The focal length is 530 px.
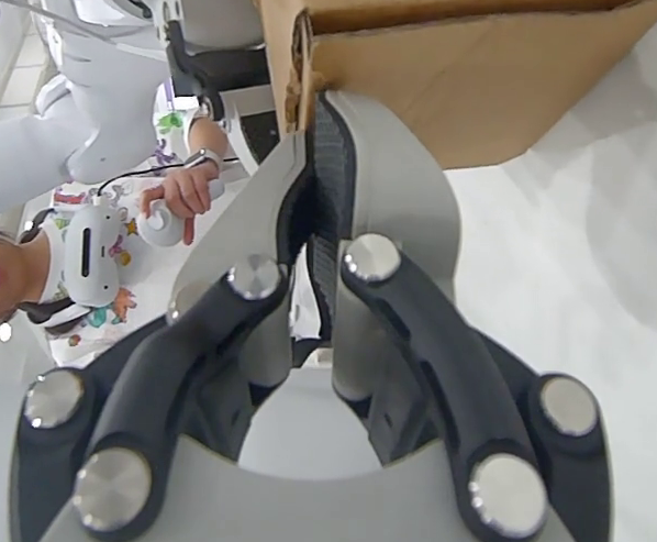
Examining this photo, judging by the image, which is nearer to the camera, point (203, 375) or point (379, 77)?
point (203, 375)

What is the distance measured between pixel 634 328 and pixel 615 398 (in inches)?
1.04

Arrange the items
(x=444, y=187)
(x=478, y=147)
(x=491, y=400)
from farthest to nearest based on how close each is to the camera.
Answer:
(x=478, y=147) > (x=444, y=187) > (x=491, y=400)

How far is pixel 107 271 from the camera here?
2.797ft

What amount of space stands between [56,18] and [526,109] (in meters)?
0.33

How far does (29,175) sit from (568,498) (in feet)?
1.86

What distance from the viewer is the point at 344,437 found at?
480 millimetres

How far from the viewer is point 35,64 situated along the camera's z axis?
5632 mm

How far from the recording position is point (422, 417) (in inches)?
3.10

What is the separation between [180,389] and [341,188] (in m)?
0.05

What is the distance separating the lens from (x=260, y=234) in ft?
0.32

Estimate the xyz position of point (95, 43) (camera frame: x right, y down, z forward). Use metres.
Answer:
(-0.174, -0.163, 0.353)

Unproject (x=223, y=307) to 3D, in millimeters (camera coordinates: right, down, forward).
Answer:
(-16, 5, 84)

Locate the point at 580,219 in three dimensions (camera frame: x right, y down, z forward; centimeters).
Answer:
(7.3, -1.4, 15.0)

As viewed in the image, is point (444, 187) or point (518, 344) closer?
point (444, 187)

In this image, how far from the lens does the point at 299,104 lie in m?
0.12

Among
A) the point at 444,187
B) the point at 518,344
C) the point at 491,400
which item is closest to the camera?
the point at 491,400

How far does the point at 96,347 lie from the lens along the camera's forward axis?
89.4 cm

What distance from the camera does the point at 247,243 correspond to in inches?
3.82

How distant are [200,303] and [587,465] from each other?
0.186ft

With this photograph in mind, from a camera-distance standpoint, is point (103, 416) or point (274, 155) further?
point (274, 155)

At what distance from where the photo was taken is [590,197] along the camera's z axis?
14.3cm

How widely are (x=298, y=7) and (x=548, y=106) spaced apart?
8.0 cm
